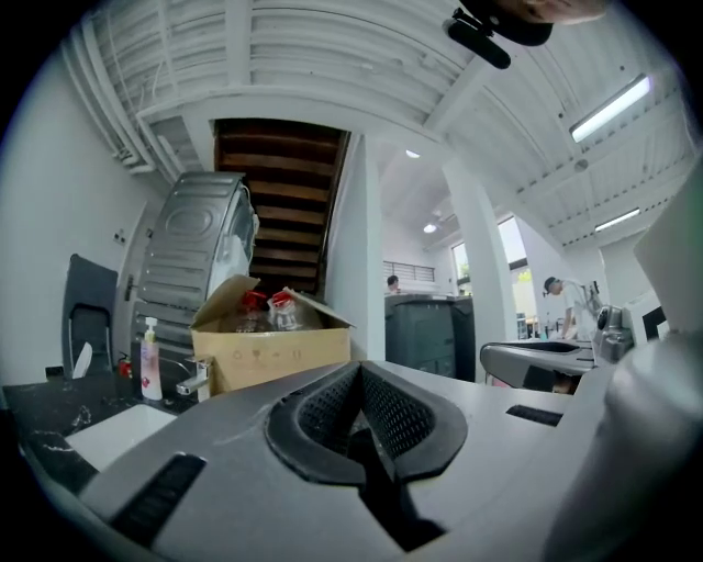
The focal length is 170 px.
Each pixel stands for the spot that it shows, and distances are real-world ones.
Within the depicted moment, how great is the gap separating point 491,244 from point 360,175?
108.8 cm

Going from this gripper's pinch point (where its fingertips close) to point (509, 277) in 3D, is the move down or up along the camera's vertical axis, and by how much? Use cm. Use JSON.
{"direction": "up", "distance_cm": 7.3}

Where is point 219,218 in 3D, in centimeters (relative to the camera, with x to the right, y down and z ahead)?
(-74.0, -33.0, 71.8)

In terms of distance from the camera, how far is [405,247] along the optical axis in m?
3.674

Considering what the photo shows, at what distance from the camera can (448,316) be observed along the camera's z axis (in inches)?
42.51

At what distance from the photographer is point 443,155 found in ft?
4.121

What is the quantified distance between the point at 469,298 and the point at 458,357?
495 millimetres

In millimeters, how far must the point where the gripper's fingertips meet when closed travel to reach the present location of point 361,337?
772

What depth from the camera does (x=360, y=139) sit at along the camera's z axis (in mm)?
1261

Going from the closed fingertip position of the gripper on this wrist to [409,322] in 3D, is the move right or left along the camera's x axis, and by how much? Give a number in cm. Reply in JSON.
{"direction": "right", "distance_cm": 31.6}

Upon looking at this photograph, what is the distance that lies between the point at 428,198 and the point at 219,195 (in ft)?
8.630

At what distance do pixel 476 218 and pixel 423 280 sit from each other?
2917mm

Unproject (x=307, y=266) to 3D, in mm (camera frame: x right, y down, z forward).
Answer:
(-709, -199, 2330)

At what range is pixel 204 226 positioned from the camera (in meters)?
0.682

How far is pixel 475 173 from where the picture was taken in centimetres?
119.0

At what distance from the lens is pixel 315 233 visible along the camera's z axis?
2.032m

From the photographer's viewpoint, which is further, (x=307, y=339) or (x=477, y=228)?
(x=477, y=228)

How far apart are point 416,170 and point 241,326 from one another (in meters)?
2.435

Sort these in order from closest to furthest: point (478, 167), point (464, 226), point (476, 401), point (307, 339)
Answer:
point (476, 401) → point (307, 339) → point (464, 226) → point (478, 167)

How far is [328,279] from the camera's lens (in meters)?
2.292

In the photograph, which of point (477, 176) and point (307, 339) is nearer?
point (307, 339)

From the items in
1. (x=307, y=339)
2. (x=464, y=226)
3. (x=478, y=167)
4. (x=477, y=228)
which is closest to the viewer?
(x=307, y=339)

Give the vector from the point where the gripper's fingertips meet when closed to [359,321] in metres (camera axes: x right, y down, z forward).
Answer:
(0.011, 0.176, 0.799)

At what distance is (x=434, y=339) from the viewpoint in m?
0.986

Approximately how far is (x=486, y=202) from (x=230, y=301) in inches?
72.12

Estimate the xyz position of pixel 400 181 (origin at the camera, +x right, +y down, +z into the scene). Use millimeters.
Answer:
(615, -1378, 2088)
